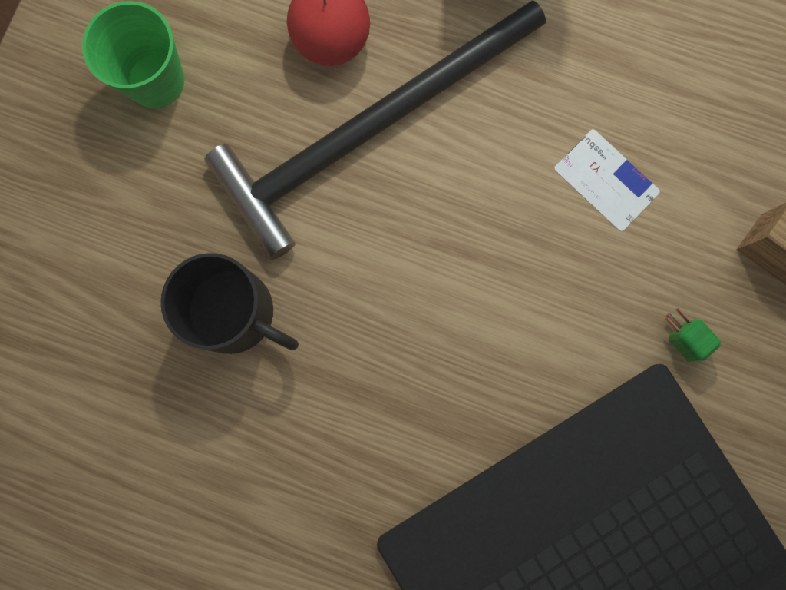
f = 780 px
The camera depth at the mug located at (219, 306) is 70.1 cm.
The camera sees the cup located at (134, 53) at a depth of 71.8 cm.
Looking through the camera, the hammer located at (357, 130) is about 69.9 cm away.
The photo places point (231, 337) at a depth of 69.8 cm.
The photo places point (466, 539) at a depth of 66.8 cm.
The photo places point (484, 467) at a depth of 68.7 cm.
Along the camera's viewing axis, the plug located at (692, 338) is 66.5 cm out.
